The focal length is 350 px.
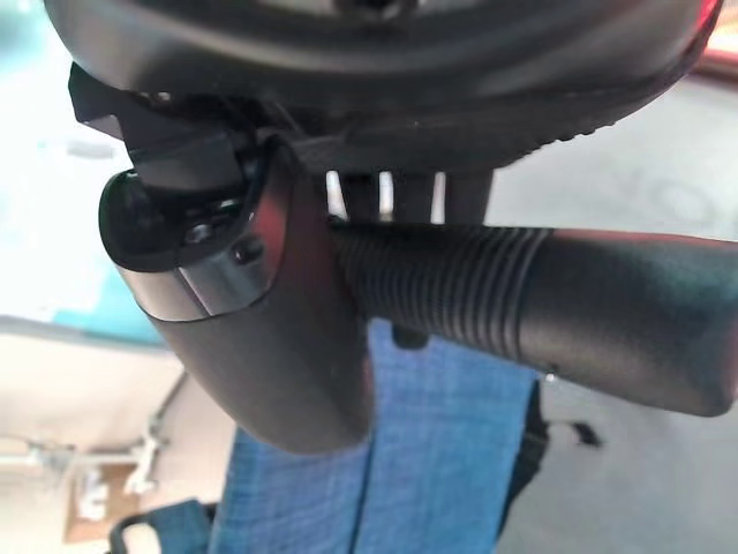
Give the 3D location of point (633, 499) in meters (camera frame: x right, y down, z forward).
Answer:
(0.156, 0.122, 0.200)

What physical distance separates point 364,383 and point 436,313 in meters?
0.034

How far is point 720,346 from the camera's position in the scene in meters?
0.049

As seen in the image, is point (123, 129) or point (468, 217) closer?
point (123, 129)

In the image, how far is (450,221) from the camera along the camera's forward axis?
11.2 cm

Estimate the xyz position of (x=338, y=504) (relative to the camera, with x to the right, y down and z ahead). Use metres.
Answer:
(-0.011, 0.088, 0.141)

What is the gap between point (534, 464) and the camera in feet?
0.955

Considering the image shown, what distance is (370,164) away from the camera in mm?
77

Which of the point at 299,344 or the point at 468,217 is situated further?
the point at 468,217

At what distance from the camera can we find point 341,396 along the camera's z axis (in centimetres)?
9.1

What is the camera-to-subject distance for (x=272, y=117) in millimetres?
62

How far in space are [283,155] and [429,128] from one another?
0.027 meters

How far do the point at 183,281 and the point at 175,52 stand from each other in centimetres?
3.4

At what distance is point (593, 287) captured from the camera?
2.36 inches

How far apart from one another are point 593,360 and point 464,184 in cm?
6.4

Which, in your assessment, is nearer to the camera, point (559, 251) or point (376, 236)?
point (559, 251)

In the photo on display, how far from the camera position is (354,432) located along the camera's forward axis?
3.99 inches

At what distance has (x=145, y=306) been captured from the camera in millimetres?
68

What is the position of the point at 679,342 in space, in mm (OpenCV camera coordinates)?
(47, 8, 52)

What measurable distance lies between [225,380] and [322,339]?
0.077 ft
